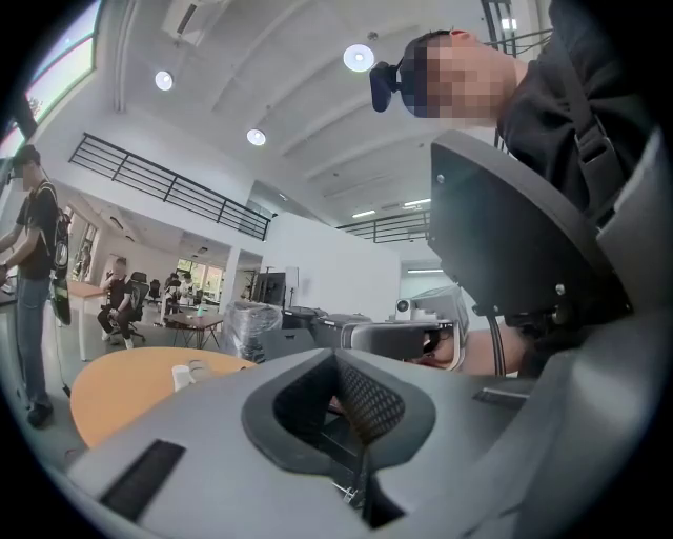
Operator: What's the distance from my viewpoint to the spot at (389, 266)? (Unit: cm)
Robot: 292 cm
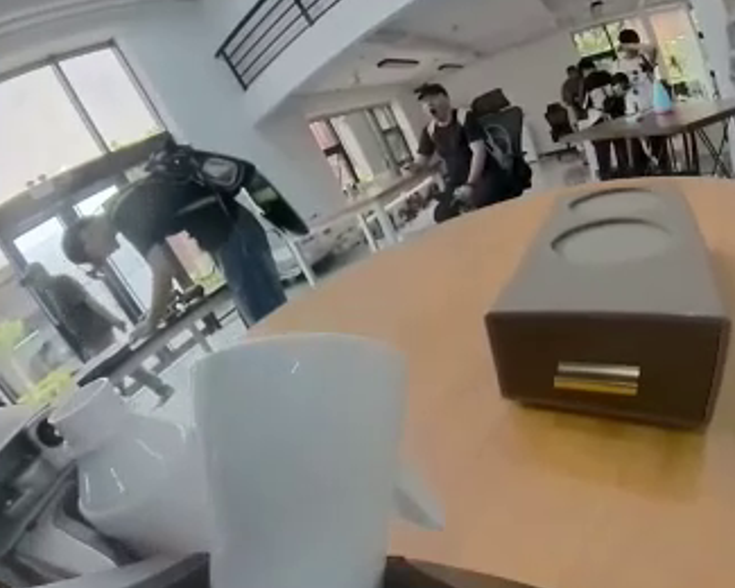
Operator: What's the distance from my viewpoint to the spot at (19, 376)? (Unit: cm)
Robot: 287 cm
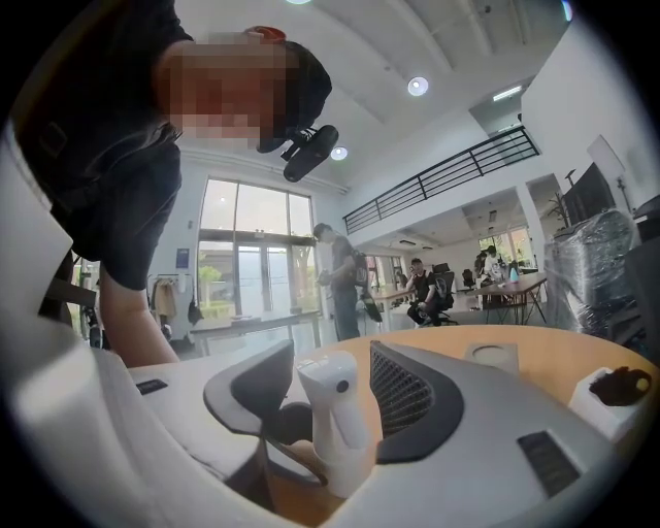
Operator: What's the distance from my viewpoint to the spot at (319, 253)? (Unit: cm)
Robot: 636 cm
